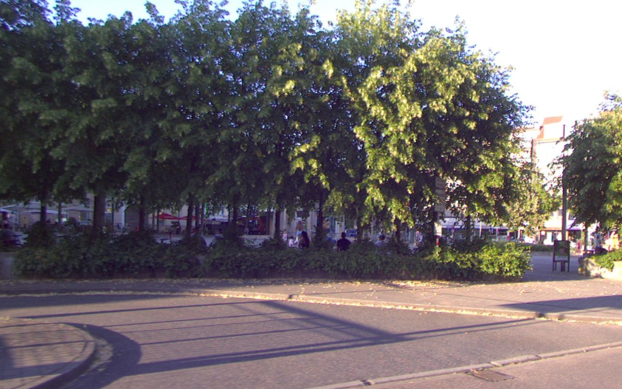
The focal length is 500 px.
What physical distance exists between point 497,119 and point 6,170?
1339 centimetres

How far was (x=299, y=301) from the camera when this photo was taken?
9.97 metres

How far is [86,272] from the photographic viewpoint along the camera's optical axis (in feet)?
43.2

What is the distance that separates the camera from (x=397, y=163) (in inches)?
541

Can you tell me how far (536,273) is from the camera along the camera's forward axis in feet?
54.8

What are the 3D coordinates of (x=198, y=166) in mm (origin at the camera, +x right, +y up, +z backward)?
(-3626, 860, -16336)

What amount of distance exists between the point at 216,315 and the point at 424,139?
27.8 ft

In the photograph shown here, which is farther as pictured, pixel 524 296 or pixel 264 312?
pixel 524 296

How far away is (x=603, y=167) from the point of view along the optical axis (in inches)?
728

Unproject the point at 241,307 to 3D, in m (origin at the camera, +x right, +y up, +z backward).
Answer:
(-1.28, -2.01, -9.13)

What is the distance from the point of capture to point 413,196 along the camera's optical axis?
1561cm

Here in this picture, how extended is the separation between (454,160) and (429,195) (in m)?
1.21

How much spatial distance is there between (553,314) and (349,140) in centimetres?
717

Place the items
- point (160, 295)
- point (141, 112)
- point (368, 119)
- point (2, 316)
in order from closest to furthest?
point (2, 316), point (160, 295), point (368, 119), point (141, 112)

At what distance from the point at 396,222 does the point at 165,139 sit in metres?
7.20

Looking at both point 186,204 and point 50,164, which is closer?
point 50,164

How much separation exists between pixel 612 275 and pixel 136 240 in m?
15.8

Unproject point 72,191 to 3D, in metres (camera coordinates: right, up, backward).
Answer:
(-5.98, 0.06, -12.66)

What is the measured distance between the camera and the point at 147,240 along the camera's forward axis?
13.8 m

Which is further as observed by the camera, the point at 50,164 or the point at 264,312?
the point at 50,164

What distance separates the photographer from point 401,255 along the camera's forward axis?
49.4ft

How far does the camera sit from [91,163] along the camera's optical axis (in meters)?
12.4

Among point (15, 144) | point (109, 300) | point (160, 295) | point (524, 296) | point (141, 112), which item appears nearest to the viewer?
point (109, 300)
